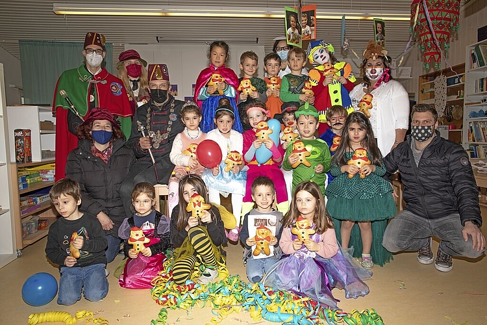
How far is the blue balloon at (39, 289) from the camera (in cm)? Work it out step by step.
Edges: (21, 289), (57, 289)
Real size ≈ 27.3 cm
Apparent size = 57 - 21 = 36 px
Focal length ≈ 360 px
Distance = focal length · real size / apparent size = 360 · 27.3 / 36 = 273.0 cm
